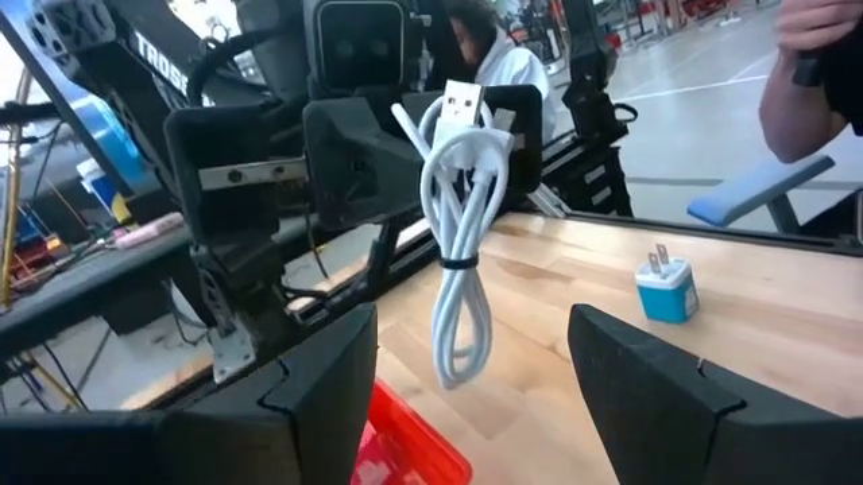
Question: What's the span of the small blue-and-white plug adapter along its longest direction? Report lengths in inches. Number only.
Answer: 2

